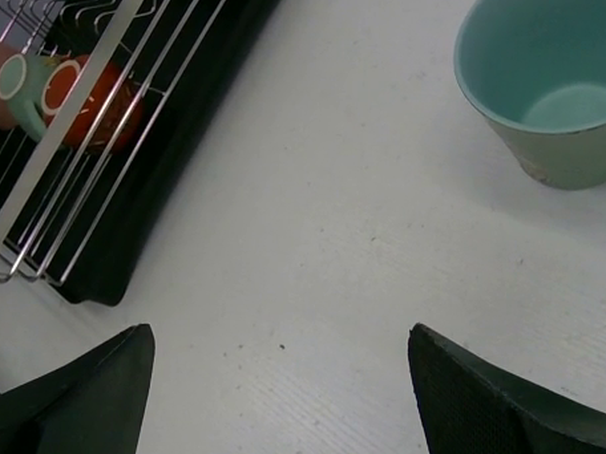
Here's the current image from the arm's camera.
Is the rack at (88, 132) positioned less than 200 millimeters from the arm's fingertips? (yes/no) no
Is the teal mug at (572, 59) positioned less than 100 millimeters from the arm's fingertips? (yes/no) no
